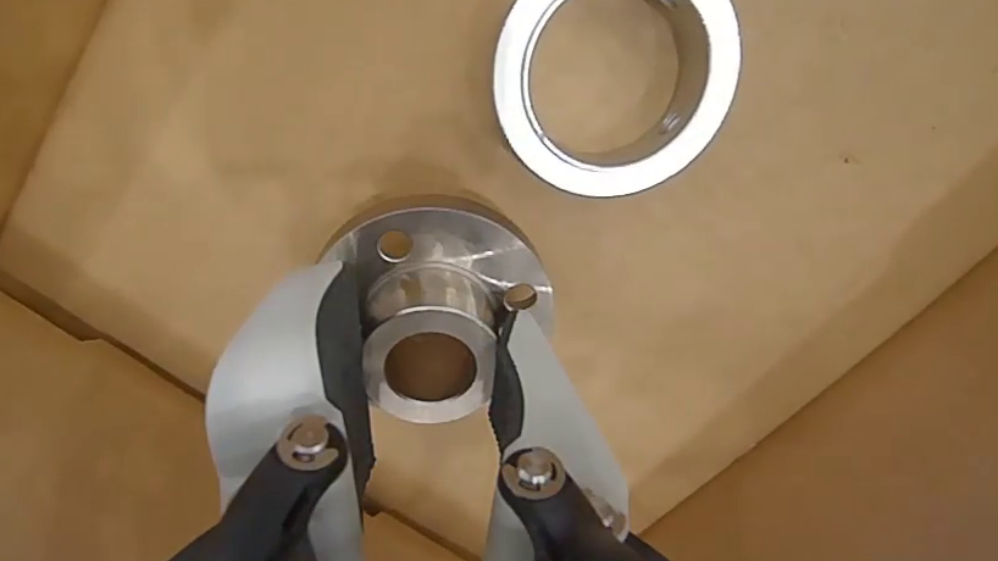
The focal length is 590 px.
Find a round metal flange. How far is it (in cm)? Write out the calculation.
Position in the image: (438, 267)
Endpoints: (414, 205), (481, 406)
Size in pixels = √((481 - 414)² + (406 - 205)²) = 212 px
Actual size ≈ 4.7 cm
Distance from the camera = focal length × actual size / size in pixels = 590 × 4.7 / 212 = 13.1 cm
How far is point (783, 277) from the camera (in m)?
0.145
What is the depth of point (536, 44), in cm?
11.3
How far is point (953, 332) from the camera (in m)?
0.138
